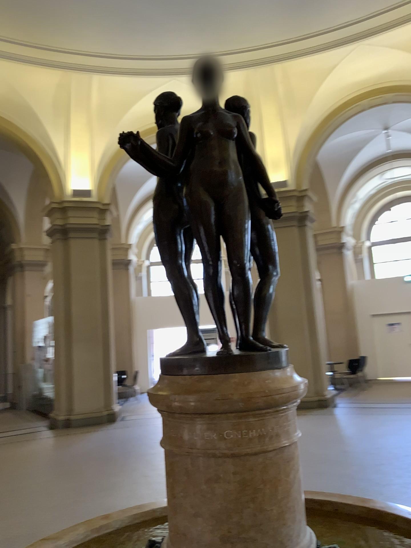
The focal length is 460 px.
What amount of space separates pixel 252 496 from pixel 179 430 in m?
0.28

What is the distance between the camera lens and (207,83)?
1.48 m

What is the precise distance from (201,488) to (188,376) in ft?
1.05

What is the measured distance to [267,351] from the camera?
141cm

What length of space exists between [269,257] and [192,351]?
47 cm

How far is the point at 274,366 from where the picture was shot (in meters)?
1.40

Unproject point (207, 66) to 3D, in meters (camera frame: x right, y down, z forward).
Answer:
(0.00, -0.67, 1.49)

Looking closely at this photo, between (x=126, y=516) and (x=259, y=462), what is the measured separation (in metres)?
1.20

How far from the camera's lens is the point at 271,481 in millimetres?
1334

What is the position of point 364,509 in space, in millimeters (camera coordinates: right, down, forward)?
(715, 1076, 2078)

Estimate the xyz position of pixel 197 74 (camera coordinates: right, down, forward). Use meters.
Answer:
(-0.03, -0.64, 1.47)

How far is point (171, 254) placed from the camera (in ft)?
5.27

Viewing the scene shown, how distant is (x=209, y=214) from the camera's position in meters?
1.44

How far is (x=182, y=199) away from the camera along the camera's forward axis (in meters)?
1.62

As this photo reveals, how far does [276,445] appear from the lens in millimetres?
1362

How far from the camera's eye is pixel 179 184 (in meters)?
1.58

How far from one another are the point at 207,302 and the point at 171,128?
0.64 meters
